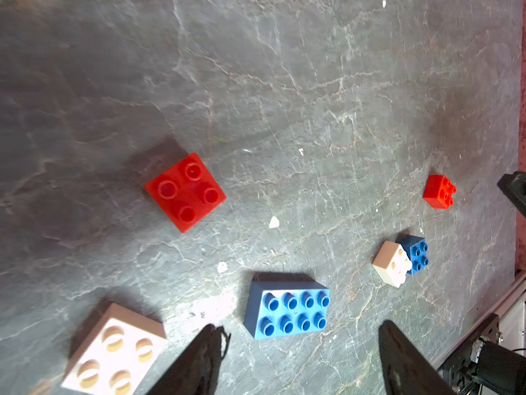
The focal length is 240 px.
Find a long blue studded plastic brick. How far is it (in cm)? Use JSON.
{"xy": [288, 307], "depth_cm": 17.5}
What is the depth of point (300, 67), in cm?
19.9
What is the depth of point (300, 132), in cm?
20.2
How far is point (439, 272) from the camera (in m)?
0.35
